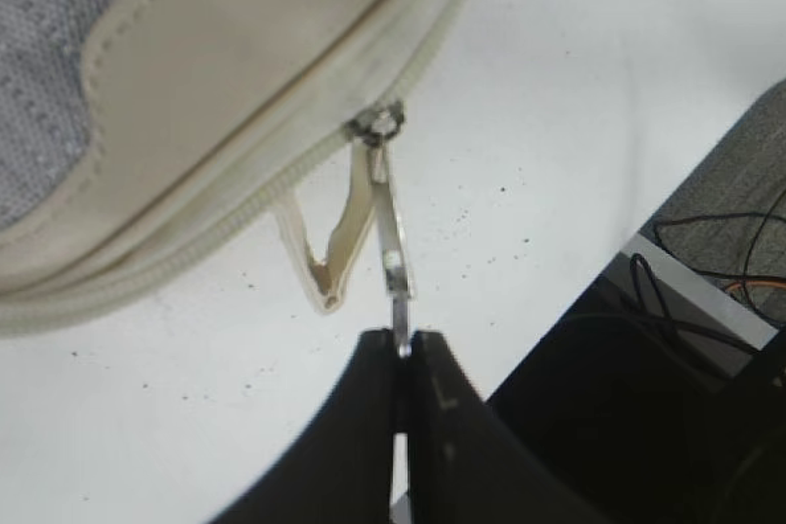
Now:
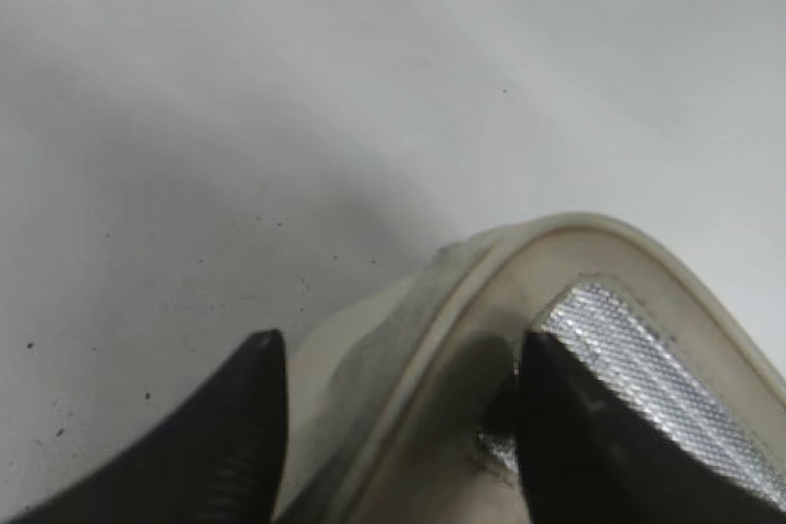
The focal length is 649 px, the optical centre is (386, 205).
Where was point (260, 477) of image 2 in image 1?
on the gripper
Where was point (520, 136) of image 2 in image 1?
out of view
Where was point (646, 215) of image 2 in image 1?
out of view
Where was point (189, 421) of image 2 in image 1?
on the gripper
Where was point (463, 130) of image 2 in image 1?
out of view
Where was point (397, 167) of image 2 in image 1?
out of view
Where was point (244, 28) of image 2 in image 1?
out of view
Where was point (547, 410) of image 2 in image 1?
on the gripper
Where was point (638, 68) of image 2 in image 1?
out of view
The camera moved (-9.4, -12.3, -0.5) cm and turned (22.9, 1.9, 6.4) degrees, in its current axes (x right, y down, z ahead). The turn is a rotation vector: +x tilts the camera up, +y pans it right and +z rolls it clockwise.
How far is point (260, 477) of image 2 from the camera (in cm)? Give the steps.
Match in image 1: it moves with the camera, so can't triangulate
Depth ≈ 9.9 cm
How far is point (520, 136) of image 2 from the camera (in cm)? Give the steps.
Match in image 1: out of view, so can't triangulate
Depth ≈ 32.9 cm
